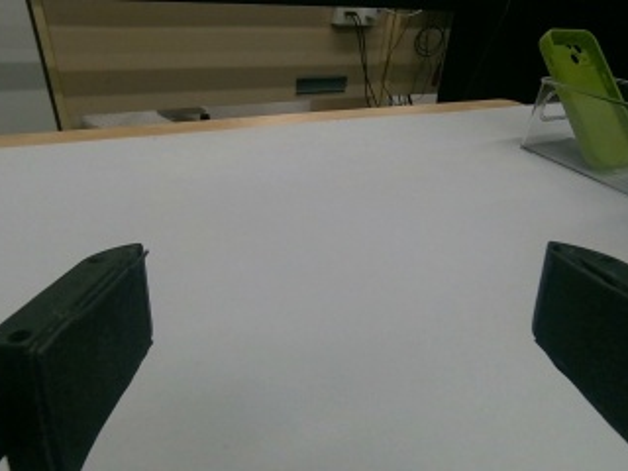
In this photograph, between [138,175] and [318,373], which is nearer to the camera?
[318,373]

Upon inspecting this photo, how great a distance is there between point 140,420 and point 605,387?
15.2 centimetres

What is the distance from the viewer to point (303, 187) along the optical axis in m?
0.34

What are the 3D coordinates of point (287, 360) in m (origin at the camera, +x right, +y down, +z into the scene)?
(-0.012, 0.057, 0.193)

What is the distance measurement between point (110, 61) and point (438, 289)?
4.435 feet

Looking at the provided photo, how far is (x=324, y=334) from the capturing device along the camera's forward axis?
209 mm

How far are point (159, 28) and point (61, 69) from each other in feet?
1.04

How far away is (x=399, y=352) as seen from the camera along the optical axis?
0.20m

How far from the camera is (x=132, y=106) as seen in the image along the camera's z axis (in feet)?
4.48

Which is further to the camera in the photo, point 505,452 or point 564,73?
point 564,73

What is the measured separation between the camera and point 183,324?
205 millimetres

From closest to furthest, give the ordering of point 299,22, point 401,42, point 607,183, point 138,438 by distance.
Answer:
point 138,438, point 607,183, point 299,22, point 401,42

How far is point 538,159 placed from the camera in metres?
0.45

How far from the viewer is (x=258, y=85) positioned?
4.967ft

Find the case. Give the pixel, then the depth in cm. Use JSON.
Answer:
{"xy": [591, 97], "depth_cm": 39.4}

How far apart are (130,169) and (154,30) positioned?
113.9cm

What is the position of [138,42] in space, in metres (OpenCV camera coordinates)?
(-0.538, -0.592, 1.268)

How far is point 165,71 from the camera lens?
1.35 m
